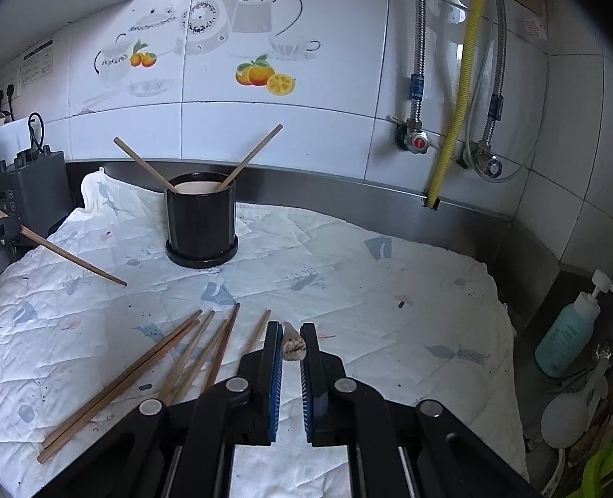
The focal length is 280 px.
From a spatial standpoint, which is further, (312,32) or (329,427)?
(312,32)

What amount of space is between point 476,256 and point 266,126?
455mm

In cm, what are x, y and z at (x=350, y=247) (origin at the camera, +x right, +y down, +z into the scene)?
(7.1, -0.3, 44.2)

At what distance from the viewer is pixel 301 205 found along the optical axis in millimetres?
463

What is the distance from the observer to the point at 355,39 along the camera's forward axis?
0.343m

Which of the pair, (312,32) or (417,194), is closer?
(312,32)

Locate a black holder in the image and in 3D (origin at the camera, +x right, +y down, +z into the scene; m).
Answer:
(201, 224), at (-0.138, -0.034, 0.349)

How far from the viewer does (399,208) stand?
448 millimetres

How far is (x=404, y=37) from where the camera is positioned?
33.0 cm

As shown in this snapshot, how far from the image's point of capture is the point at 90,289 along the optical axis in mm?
291

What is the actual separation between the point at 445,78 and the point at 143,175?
0.569 metres

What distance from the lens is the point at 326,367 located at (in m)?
0.092

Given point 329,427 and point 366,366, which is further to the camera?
point 366,366

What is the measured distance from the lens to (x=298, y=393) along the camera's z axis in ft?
0.758

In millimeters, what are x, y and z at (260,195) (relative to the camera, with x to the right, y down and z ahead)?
(-78, -91, 464)

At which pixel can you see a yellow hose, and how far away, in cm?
(465, 78), 31.2 cm

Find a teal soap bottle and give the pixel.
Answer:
(566, 334)

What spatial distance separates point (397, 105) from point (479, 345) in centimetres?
37.4

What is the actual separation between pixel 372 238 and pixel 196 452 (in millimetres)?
425

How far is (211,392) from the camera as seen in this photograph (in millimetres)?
70
